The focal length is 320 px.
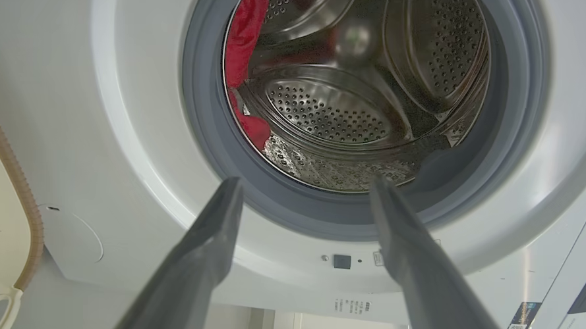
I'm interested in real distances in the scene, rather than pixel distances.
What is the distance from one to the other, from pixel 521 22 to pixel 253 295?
44.7cm

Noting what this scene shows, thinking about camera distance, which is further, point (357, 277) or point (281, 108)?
point (281, 108)

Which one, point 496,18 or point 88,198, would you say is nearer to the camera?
point 496,18

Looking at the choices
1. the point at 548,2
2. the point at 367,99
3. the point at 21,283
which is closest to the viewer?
the point at 548,2

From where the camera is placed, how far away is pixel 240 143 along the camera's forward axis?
44.4 cm

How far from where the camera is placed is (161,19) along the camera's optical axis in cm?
32.0

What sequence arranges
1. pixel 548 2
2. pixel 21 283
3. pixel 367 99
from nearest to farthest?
pixel 548 2, pixel 21 283, pixel 367 99

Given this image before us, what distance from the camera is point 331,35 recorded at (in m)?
0.653

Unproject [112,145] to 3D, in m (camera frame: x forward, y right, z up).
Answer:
(0.380, -0.204, 0.021)

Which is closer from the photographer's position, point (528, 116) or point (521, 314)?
point (528, 116)

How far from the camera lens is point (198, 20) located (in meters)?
0.309

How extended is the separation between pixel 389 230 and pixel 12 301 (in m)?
0.428

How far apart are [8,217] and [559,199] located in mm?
586

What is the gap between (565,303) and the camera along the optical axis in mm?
374

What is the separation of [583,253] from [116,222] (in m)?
0.569

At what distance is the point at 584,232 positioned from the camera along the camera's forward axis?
1.050ft

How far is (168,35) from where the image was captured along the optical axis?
327 millimetres

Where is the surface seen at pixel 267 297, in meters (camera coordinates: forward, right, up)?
(0.466, -0.037, -0.190)

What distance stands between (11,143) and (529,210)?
614 mm

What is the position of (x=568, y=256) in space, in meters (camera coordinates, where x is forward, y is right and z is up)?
(0.337, 0.307, -0.103)

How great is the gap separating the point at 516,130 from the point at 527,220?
112 millimetres

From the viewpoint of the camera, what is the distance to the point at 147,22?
1.062ft

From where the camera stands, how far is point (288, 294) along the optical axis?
0.454 meters
